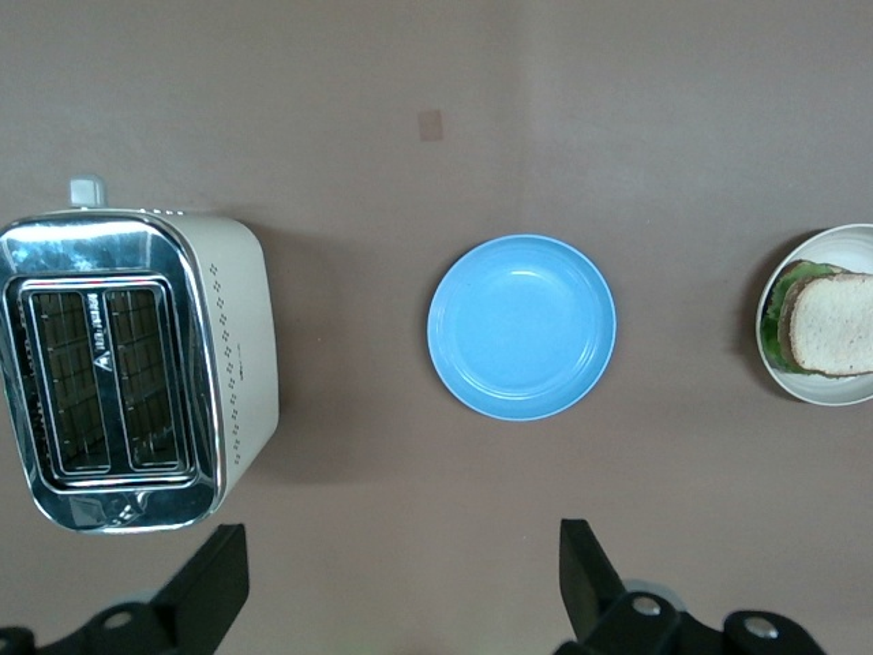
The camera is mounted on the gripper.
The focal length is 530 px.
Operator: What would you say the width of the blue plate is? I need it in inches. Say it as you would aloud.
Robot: eight inches
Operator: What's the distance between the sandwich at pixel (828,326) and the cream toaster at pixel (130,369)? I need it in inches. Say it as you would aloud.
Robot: twenty-five inches
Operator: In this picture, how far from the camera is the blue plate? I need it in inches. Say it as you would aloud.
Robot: twenty-two inches
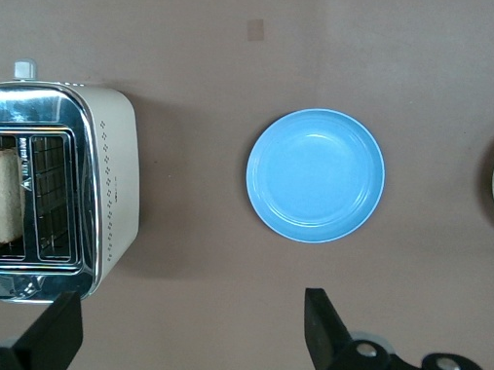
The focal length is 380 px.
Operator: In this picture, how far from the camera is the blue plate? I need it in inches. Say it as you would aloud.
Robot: twenty-two inches
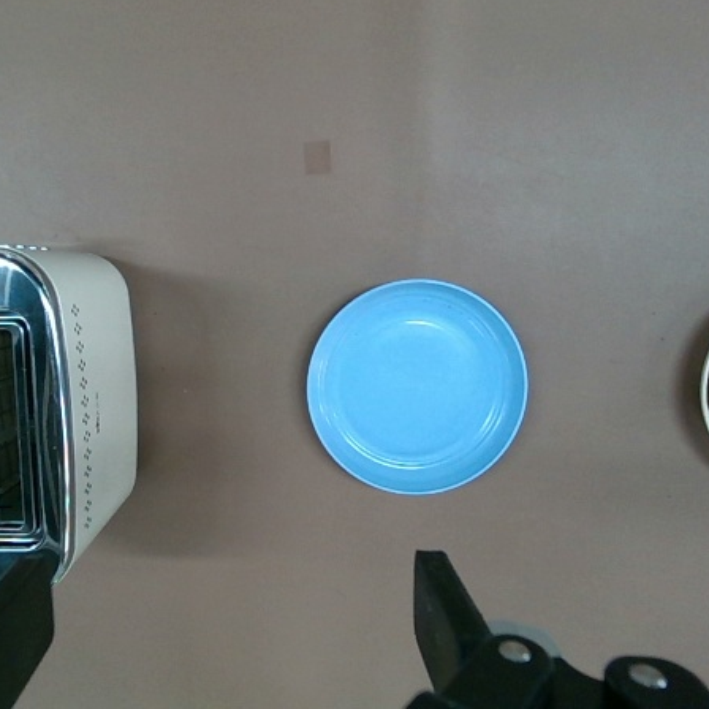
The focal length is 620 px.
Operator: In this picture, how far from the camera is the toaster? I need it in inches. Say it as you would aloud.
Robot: eighteen inches
